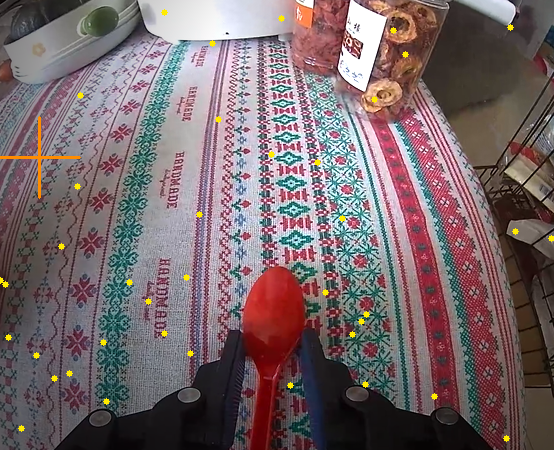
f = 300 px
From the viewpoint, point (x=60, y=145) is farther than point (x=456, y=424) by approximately 0.126 metres.
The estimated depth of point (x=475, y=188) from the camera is 0.173 metres.
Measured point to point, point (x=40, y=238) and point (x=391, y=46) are 0.244 metres apart.
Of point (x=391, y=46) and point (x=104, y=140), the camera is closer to point (x=391, y=46).
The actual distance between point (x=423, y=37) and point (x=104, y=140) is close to 0.219 metres.
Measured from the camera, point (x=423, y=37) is 0.134 metres away.
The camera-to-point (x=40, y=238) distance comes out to 0.147 metres.
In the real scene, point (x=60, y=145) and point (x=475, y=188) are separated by 0.309 metres, point to point.
